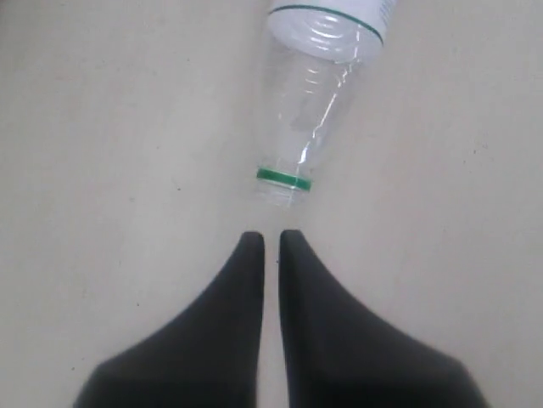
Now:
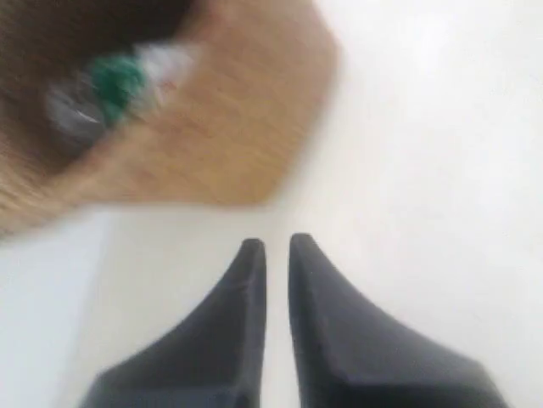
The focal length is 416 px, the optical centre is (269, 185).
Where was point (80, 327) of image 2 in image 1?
out of view
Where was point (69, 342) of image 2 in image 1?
out of view
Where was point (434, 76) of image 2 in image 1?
out of view
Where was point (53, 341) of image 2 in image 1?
out of view
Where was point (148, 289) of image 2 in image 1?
out of view
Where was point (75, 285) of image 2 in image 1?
out of view
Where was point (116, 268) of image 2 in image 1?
out of view
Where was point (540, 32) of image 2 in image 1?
out of view
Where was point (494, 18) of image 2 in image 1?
out of view
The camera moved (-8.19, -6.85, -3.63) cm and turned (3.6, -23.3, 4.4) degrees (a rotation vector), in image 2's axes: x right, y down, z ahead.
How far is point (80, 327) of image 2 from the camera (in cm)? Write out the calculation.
Same point in image 1: out of view, so can't triangulate
Depth ≈ 45.2 cm
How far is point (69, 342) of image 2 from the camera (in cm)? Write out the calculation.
Same point in image 1: out of view, so can't triangulate
Depth ≈ 45.6 cm
